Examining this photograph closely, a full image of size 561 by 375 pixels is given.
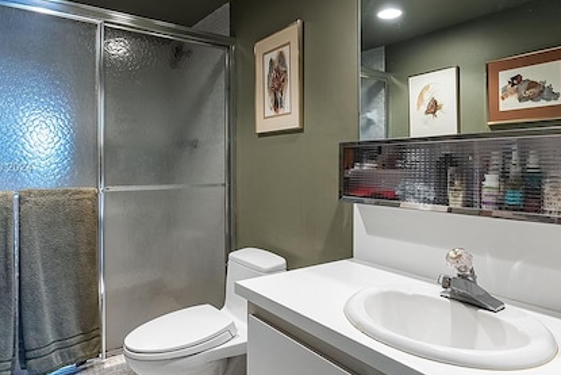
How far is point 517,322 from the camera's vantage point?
3.02 feet

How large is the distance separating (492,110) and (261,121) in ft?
4.38

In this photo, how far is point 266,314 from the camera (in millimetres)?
1189

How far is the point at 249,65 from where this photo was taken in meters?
2.35

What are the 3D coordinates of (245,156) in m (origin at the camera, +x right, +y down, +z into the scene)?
(-0.22, -0.20, 2.42)

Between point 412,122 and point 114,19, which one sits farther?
point 114,19

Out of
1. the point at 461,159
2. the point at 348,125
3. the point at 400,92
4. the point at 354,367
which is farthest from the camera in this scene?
the point at 348,125

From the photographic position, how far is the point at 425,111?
1314 mm

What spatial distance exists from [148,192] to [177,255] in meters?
0.43

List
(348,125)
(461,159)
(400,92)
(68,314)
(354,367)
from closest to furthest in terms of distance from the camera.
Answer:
(354,367) → (461,159) → (400,92) → (348,125) → (68,314)

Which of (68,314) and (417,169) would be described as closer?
(417,169)

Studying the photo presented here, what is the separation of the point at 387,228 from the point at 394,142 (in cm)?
34

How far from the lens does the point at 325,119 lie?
1802 mm

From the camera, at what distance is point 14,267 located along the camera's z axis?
1.81 meters

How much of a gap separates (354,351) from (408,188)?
25.8 inches

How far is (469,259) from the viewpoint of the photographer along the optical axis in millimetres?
1083

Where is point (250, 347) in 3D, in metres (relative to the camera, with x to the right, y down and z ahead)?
(-0.09, 0.52, 1.25)

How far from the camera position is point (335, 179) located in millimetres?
1775

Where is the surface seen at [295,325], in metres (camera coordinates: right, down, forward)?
(0.04, 0.38, 1.05)

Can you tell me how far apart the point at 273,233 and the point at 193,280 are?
641 millimetres

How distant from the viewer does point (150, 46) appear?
2.21 meters

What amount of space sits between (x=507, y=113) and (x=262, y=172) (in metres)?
1.41
